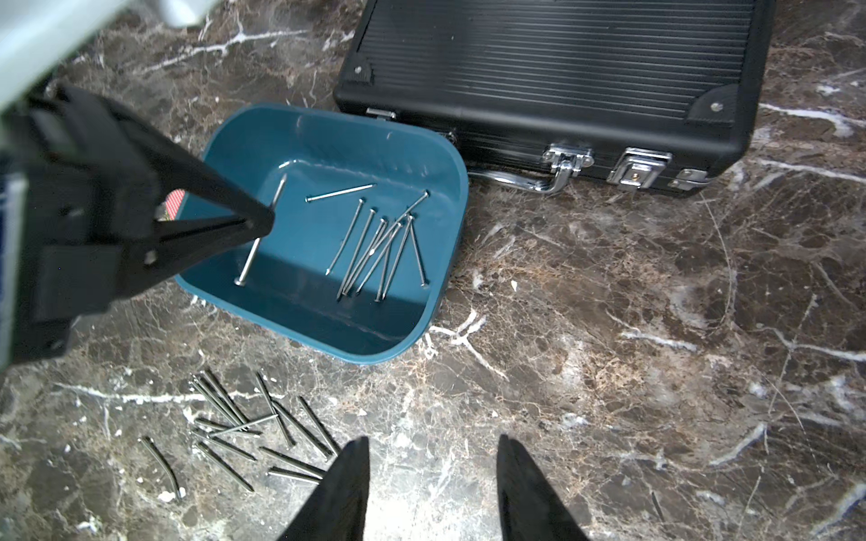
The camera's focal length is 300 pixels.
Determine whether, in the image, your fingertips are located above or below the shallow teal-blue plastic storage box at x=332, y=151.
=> below
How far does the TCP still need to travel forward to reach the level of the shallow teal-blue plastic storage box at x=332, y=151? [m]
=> approximately 0.253 meters
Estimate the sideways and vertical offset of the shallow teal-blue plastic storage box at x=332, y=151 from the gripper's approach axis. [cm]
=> left 9.7 centimeters / up 5.8 centimeters
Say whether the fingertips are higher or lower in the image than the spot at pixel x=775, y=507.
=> higher
